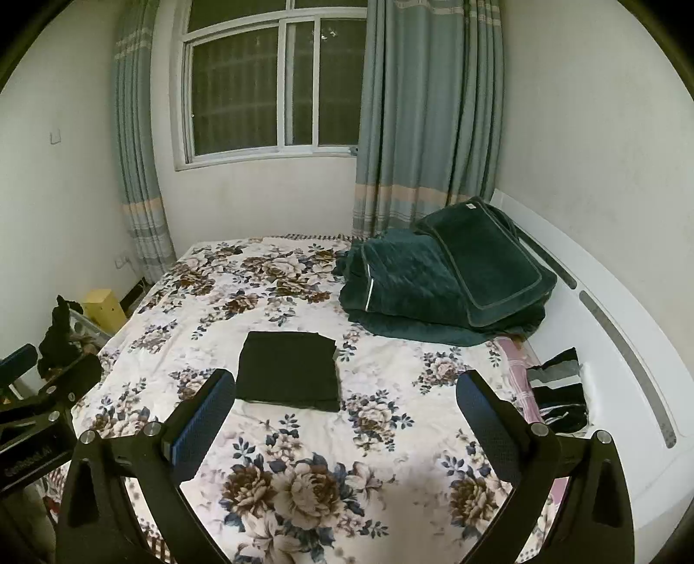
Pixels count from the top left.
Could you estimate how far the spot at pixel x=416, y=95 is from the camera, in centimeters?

~129.9 cm

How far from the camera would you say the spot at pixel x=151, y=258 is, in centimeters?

~194.6 cm

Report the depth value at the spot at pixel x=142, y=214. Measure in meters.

~1.712 m

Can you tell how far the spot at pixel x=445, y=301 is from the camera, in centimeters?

~97.1 cm

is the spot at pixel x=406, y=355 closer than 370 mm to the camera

no

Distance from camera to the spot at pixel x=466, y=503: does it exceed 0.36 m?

yes

